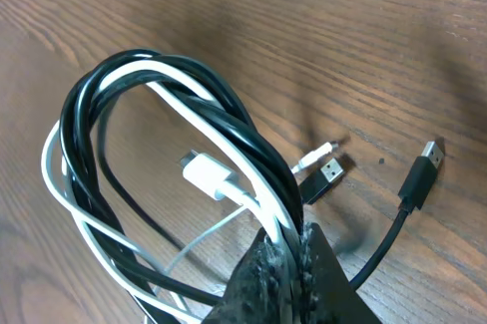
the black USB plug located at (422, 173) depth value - 7 in
